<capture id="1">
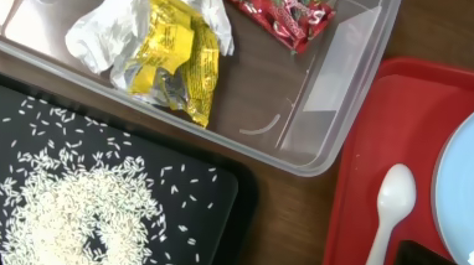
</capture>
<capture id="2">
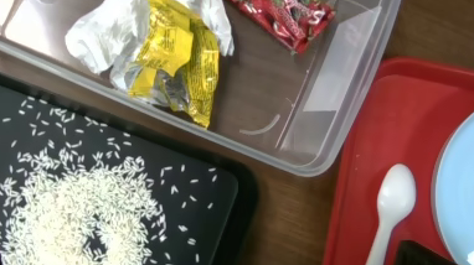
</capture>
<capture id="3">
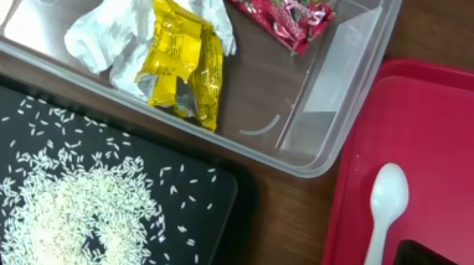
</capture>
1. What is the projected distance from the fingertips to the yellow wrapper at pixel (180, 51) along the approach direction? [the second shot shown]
224 millimeters
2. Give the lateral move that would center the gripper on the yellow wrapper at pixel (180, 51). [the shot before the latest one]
15 millimeters left
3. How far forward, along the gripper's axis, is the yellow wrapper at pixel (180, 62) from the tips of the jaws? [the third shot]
225 millimeters
